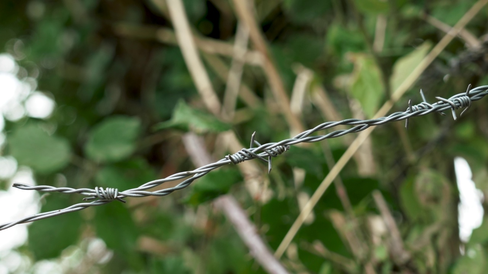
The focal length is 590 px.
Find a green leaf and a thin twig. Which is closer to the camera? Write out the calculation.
Green leaf: pixel (192, 120), depth ≈ 37.0 cm
Thin twig: pixel (235, 72), depth ≈ 57.4 cm
Comparison: 37.0 < 57.4
Answer: green leaf
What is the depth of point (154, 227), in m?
0.555
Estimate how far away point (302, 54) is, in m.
0.520
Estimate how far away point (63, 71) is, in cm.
72.2
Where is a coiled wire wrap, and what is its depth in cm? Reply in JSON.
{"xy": [253, 155], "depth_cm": 29.3}
